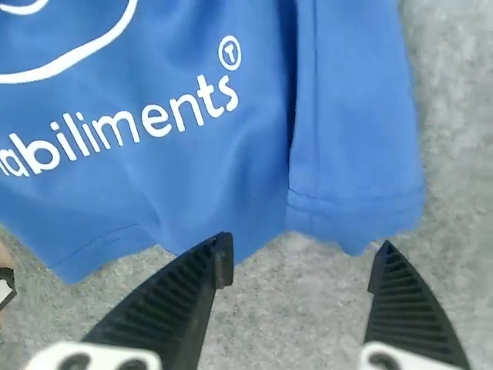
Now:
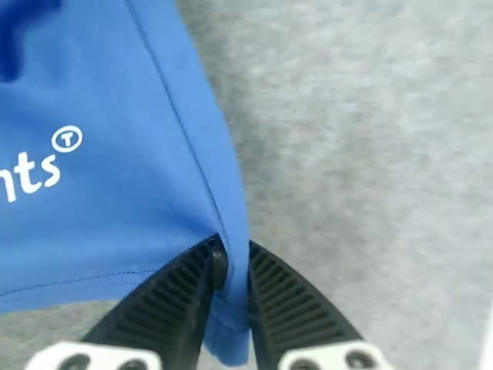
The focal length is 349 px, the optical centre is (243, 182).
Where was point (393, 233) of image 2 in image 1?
out of view
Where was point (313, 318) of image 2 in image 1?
on the gripper
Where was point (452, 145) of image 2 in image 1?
out of view
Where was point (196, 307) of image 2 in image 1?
on the gripper
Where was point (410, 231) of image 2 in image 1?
out of view
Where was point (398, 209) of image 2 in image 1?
out of view
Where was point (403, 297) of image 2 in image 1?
out of view
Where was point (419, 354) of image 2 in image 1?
out of view
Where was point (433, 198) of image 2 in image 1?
out of view
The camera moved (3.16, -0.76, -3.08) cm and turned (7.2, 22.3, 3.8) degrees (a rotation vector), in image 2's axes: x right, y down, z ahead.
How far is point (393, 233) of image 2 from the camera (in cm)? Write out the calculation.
In image 1: out of view, so can't triangulate
Estimated depth ≈ 29.5 cm
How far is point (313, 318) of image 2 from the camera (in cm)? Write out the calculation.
In image 1: it moves with the camera, so can't triangulate
Estimated depth ≈ 8.9 cm
